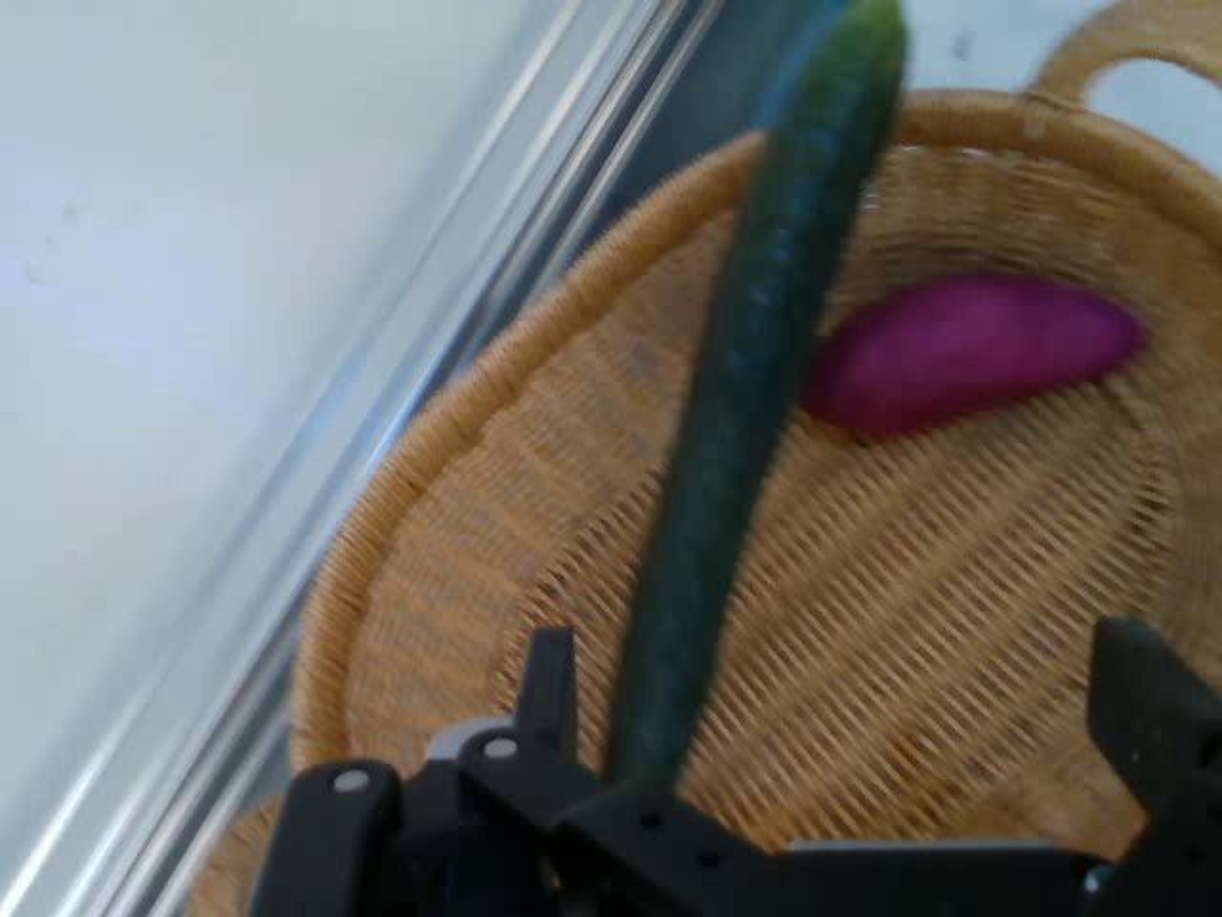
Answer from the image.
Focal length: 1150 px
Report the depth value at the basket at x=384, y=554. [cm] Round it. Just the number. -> 43
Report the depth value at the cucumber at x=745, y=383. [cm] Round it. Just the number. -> 39
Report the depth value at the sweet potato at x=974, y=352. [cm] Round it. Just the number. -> 39
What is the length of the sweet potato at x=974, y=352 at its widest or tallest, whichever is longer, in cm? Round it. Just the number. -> 11
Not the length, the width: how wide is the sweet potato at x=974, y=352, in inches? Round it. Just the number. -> 2
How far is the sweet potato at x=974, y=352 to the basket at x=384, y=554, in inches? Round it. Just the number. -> 9
